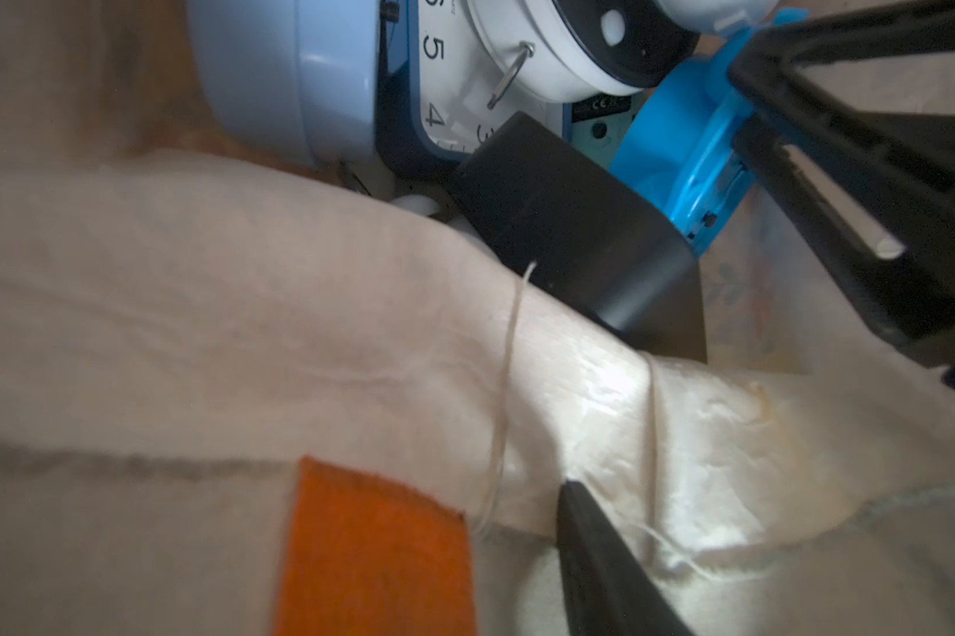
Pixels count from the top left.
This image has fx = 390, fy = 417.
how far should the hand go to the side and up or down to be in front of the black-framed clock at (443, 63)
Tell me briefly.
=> I'd say 15 mm left and 92 mm up.
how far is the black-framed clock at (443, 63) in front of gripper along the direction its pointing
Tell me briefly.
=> That'd be 144 mm.
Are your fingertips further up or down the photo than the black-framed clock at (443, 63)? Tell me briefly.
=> The fingertips are further down in the photo.
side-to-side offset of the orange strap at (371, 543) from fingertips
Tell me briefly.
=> Best guess: 19 mm left.
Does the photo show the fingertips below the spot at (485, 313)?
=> Yes.
